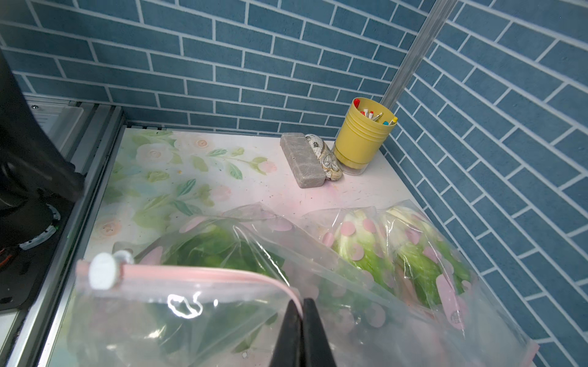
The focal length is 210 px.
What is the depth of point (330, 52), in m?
0.531
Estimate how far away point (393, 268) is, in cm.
33.3
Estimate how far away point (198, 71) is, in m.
0.478
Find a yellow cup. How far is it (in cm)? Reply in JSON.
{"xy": [362, 136], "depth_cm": 49.8}
